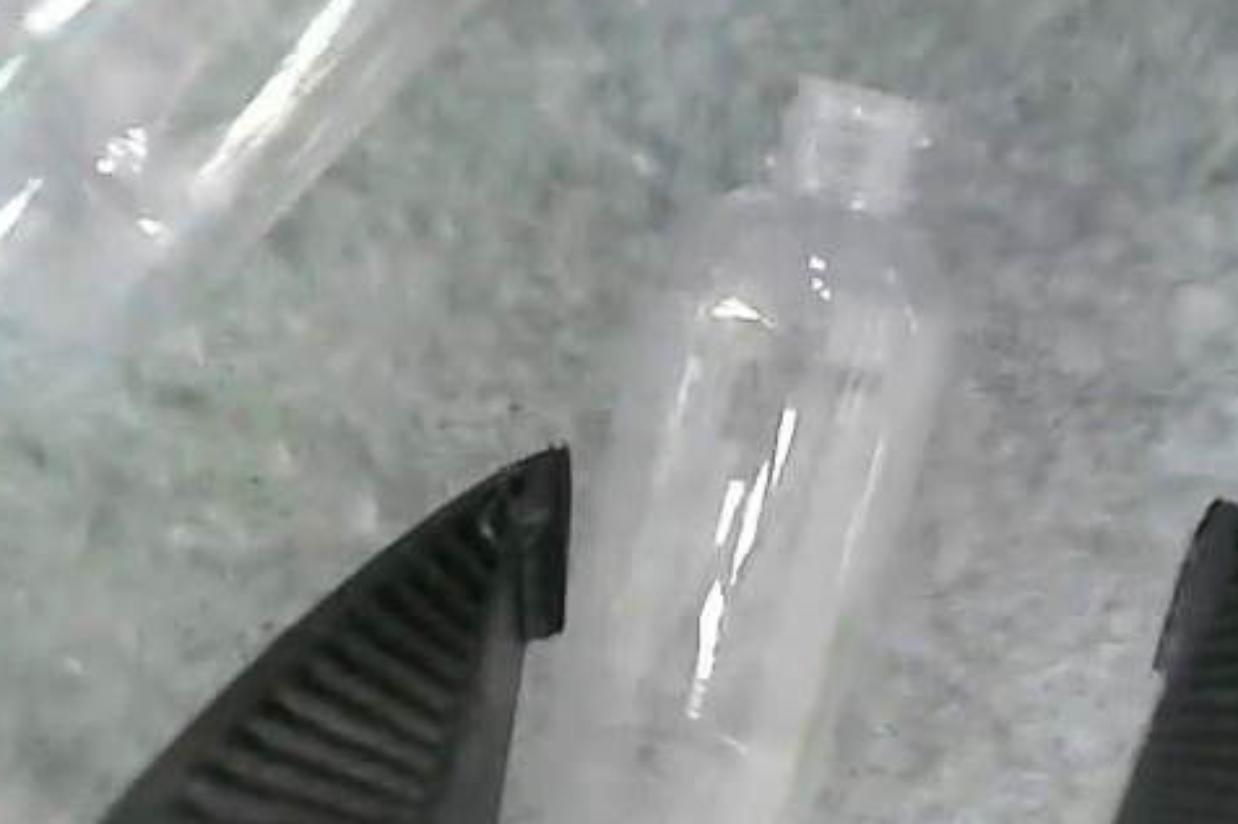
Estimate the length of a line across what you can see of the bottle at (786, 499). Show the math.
Actual size ~ 4.8 cm
Edges: (608, 452), (895, 529)
Size in pixels = sqrt((895 - 608)**2 + (529 - 452)**2) = 297 px
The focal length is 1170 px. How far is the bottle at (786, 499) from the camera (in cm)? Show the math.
Distance = focal length * actual size / size in pixels = 1170 * 4.8 / 297 = 18.9 cm
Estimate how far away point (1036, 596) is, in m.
0.194
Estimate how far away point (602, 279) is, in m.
0.173
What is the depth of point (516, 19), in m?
0.163
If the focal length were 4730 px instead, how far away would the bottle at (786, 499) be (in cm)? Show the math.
Distance = focal length * actual size / size in pixels = 4730 * 4.8 / 297 = 76.4 cm
